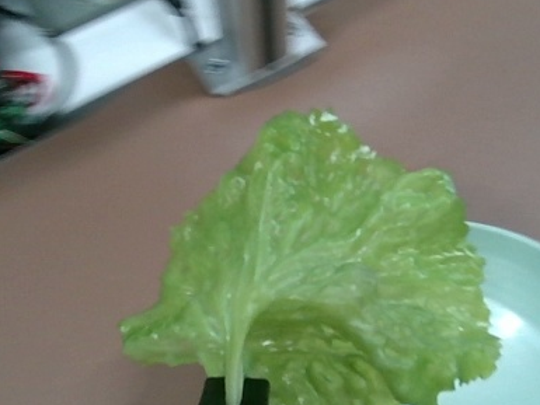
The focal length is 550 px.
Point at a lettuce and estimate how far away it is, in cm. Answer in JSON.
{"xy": [323, 276], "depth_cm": 17.2}
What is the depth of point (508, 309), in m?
0.271
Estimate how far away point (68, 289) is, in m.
0.299
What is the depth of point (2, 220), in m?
0.318
